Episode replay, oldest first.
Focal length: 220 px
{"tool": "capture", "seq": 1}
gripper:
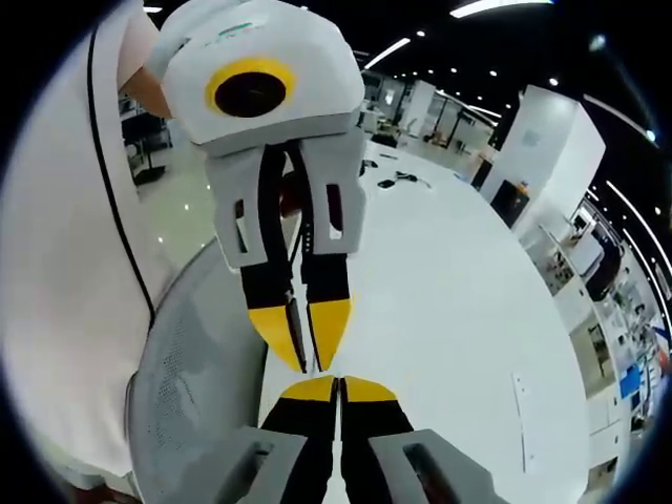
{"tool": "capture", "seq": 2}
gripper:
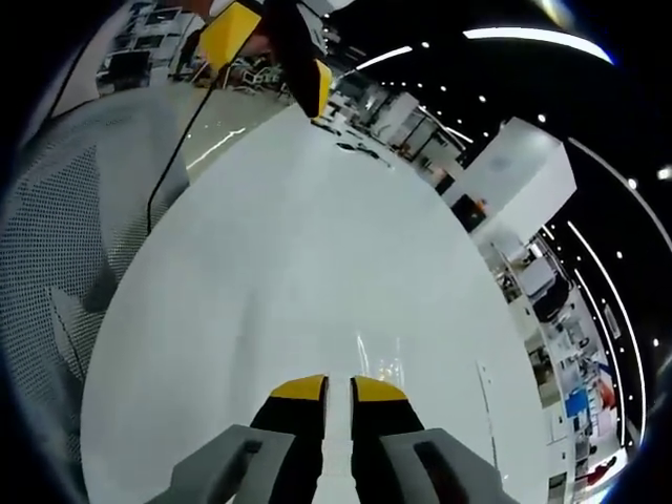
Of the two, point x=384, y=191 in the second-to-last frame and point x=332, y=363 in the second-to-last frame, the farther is point x=384, y=191 in the second-to-last frame.
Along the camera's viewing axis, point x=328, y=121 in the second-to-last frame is 3.0 in out.
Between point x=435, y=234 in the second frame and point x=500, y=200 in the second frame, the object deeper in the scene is point x=500, y=200 in the second frame.
